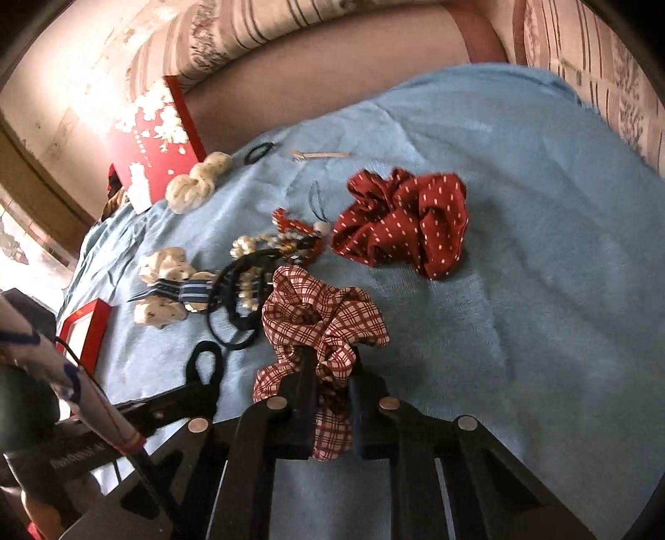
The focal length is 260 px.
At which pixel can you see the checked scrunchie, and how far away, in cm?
[320, 315], 12.1 cm

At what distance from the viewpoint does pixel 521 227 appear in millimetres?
131

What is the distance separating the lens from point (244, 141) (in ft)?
1.448

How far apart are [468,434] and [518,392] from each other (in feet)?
0.210

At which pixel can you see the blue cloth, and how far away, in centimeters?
(519, 290), 11.6 centimeters

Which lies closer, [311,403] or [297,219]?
[311,403]

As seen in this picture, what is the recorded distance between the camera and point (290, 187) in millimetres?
255

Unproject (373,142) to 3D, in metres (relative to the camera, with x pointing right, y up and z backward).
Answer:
(0.049, 0.157, -0.244)

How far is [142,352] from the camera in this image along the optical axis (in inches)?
8.66

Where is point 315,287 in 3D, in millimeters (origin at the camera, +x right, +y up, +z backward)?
(-6, -1, -127)

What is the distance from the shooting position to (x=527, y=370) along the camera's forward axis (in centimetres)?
9.6

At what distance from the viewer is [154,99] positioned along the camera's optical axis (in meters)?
0.292

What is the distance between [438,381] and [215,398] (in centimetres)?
13.2

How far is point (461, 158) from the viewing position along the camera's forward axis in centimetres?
17.6

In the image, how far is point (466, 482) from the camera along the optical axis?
1.70 inches

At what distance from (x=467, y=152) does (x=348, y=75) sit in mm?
311

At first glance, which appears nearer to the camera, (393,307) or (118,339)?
(393,307)

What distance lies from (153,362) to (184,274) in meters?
0.096

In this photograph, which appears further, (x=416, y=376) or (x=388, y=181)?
(x=388, y=181)
